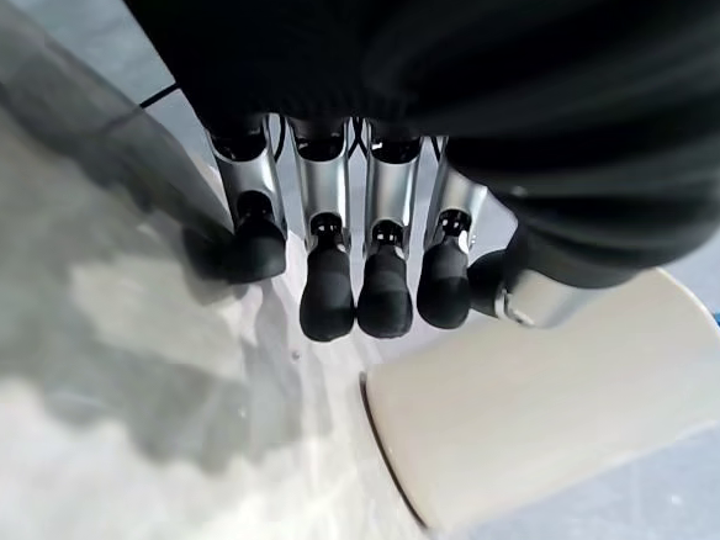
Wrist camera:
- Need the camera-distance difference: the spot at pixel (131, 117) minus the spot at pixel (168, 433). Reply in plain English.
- That's about 4.0 cm.
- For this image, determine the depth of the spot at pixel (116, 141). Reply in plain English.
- Approximately 8.9 cm.
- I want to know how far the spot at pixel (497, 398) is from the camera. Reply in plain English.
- It's roughly 16.8 cm from the lens.
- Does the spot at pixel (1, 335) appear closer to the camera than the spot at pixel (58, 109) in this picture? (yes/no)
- Yes.
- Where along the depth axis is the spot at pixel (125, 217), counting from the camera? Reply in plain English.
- 7.8 cm, roughly.
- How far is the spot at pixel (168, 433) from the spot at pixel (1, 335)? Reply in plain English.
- About 2.7 cm.
